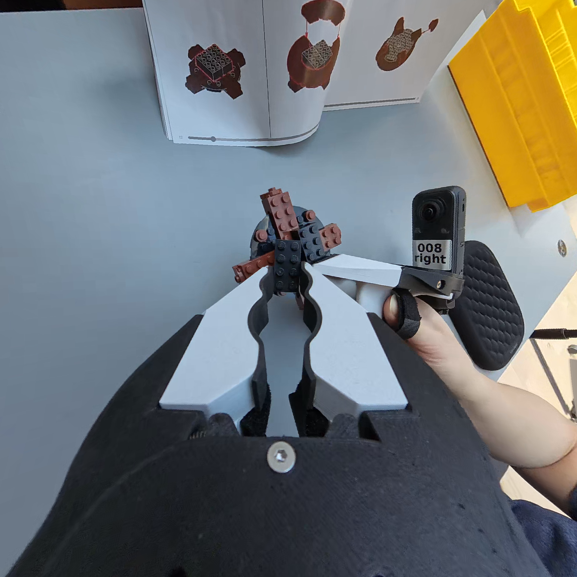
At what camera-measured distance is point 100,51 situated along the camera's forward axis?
20.7 cm

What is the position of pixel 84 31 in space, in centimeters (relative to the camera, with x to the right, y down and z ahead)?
(-17.2, -21.6, 20.4)

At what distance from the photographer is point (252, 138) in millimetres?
249

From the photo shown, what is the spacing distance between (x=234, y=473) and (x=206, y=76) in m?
0.293

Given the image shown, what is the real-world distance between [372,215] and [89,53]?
0.311 metres

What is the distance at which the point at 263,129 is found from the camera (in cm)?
24.5

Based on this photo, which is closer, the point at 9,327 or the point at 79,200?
the point at 9,327

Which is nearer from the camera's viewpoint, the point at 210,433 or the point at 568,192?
the point at 210,433

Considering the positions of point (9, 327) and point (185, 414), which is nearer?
point (185, 414)

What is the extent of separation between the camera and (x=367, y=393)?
66 millimetres

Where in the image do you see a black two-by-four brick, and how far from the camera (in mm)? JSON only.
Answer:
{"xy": [285, 265], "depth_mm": 148}

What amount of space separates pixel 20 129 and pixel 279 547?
29.2cm

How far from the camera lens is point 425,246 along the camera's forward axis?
0.826ft

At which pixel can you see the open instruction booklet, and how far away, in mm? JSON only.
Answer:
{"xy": [237, 78], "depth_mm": 221}

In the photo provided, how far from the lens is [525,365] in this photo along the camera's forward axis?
5.340ft

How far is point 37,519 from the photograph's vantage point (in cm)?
16.3

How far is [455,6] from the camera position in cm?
25.9

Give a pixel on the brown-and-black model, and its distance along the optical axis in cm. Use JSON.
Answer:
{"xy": [290, 231], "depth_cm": 16.3}

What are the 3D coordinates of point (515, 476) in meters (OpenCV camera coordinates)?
(1.315, 1.087, 1.400)

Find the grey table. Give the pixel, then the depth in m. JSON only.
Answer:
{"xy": [93, 218], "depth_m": 0.193}

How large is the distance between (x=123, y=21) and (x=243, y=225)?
20.5 centimetres
